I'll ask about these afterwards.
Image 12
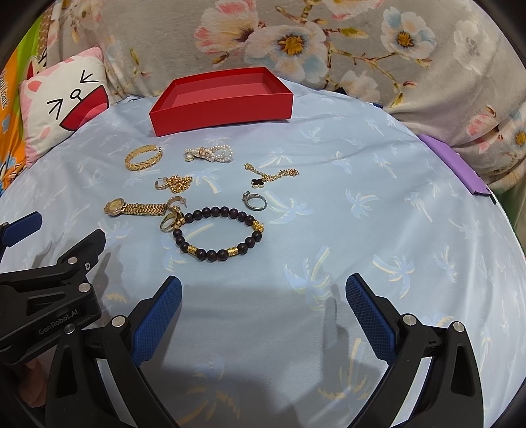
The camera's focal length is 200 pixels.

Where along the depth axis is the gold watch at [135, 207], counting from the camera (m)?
0.175 m.
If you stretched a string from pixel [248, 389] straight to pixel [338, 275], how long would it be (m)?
0.102 m.
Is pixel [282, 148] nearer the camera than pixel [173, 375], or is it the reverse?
Pixel [173, 375].
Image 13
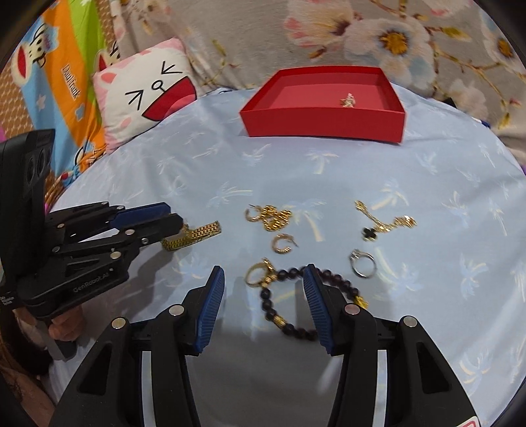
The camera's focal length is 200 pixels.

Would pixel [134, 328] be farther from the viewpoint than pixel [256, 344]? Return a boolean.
False
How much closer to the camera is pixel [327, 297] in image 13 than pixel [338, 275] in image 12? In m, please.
0.054 m.
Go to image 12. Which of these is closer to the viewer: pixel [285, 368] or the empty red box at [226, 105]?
Pixel [285, 368].
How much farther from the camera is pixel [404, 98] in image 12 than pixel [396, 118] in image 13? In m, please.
0.205 m.
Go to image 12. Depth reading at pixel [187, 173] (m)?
0.222 m.
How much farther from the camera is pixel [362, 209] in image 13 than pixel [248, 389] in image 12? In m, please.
0.089 m.
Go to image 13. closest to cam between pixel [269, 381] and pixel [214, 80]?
Pixel [269, 381].
